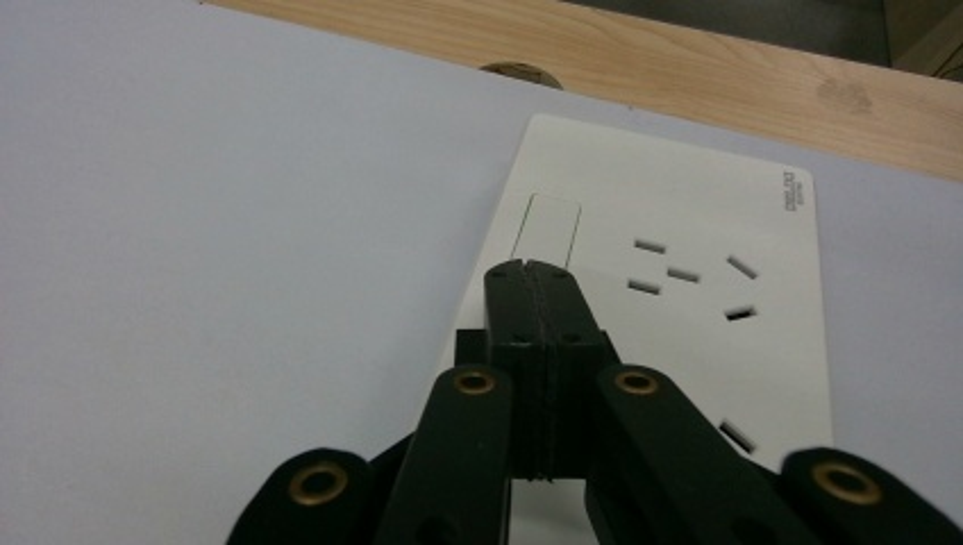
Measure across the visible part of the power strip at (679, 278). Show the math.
Real size ~ 8.5 cm
Opposite edges: (496, 210), (823, 332)
Size in pixels = sqrt((823 - 496)**2 + (332 - 210)**2) = 349 px
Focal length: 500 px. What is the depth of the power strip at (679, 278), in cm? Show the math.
Distance from the camera = focal length * real size / size in pixels = 500 * 8.5 / 349 = 12.2 cm
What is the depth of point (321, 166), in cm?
17.5
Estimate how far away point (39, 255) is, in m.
0.154
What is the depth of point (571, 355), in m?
0.074
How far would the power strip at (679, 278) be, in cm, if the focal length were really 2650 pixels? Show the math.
Distance from the camera = focal length * real size / size in pixels = 2650 * 8.5 / 349 = 64.5 cm
